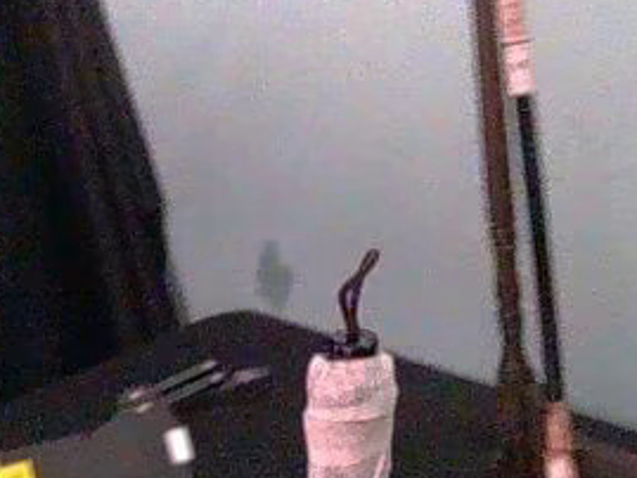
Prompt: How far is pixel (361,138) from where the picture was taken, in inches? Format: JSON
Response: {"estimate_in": 30.0}

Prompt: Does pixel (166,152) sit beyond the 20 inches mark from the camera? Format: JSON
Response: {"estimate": true}

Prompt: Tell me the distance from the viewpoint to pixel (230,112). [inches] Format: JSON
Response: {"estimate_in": 35.5}

